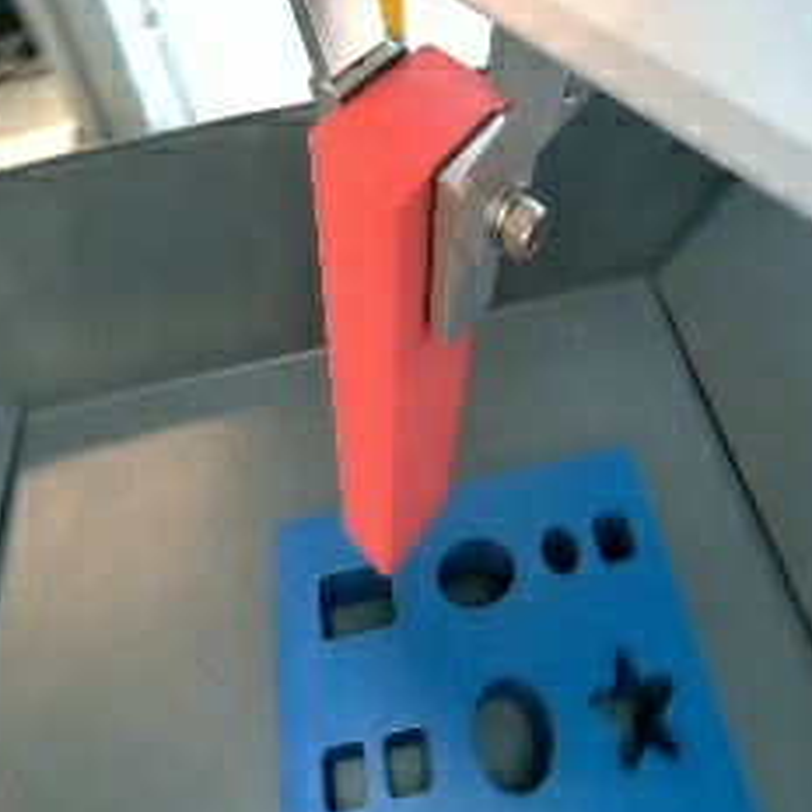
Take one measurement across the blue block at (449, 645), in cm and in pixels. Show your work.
Actual size: about 22.8 cm
Edge pixels: (279, 651), (692, 638)
Apparent size = sqrt((692 - 279)^2 + (651 - 638)^2) = 413 px
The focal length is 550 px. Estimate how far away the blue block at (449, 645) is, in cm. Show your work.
Distance = focal length * actual size / apparent size = 550 * 22.8 / 413 = 30.4 cm
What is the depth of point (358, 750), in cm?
30.2
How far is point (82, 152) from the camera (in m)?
0.35
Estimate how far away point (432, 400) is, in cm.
16.6
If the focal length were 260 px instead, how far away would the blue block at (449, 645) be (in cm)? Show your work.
Distance = focal length * actual size / apparent size = 260 * 22.8 / 413 = 14.4 cm
